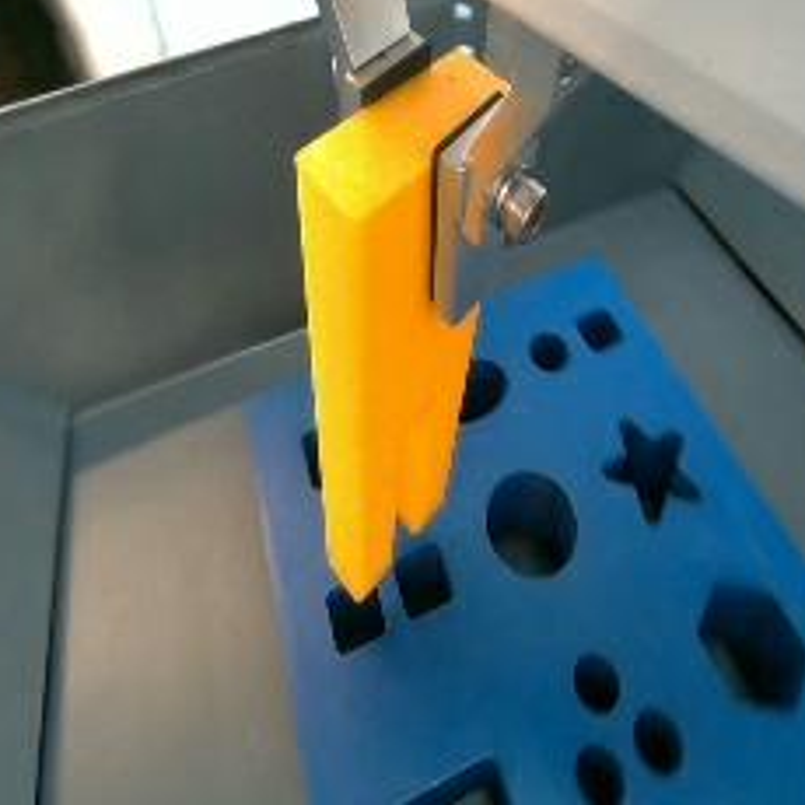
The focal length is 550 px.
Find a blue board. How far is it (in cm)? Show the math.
Pixel: (600, 603)
Edges: (277, 606), (774, 523)
Apparent span = √((774 − 277)² + (606 − 523)²) = 504 px
Actual span ≈ 23.3 cm
Distance from the camera = focal length × actual span / apparent span = 550 × 23.3 / 504 = 25.4 cm
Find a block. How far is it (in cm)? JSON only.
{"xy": [390, 372], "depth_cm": 15.2}
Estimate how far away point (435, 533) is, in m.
0.262
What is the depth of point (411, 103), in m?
0.129
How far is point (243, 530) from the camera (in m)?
0.323
